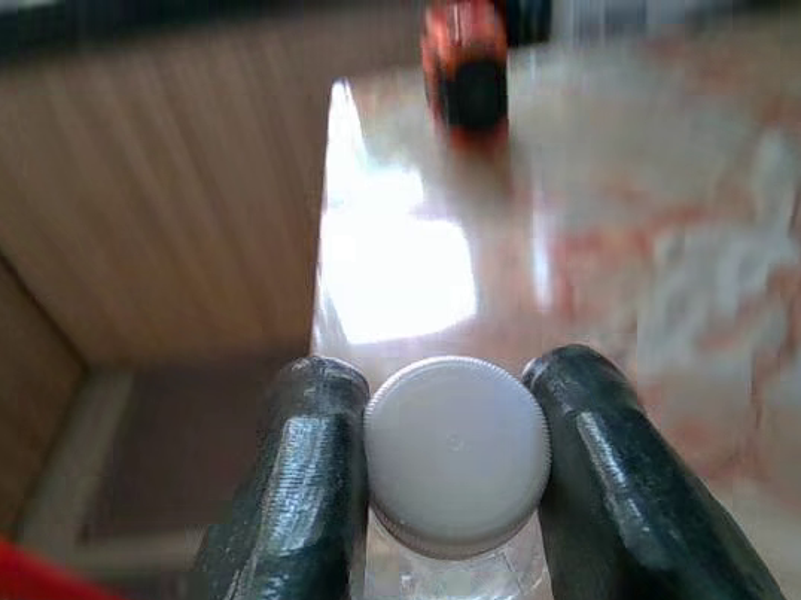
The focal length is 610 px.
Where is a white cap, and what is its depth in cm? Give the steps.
Position in the image: (456, 432)
Opposite edges: (457, 358), (457, 557)
Apparent span = 557 - 358 = 199 px
True span ≈ 2.8 cm
Distance = focal length · true span / apparent span = 610 · 2.8 / 199 = 8.6 cm
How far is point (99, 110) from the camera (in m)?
0.97
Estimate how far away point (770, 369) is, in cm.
32.7
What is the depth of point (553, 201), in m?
0.47
